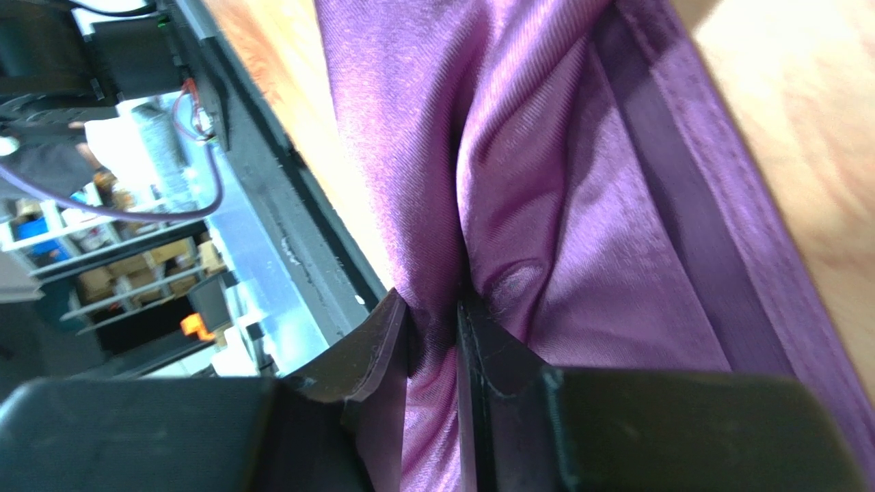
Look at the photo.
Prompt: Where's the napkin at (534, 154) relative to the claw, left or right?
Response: Right.

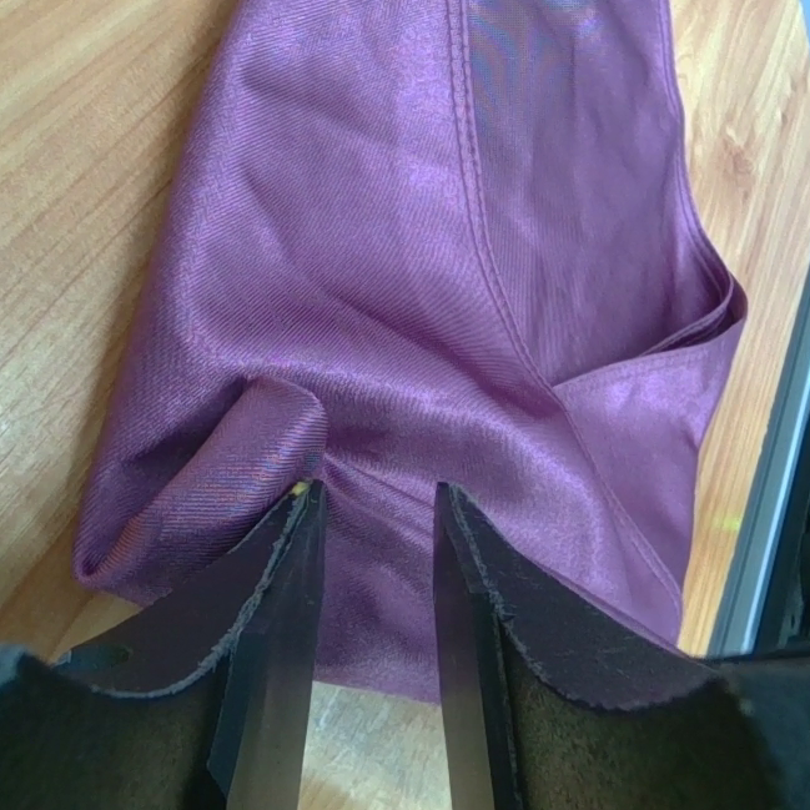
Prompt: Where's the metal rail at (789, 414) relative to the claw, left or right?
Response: Right.

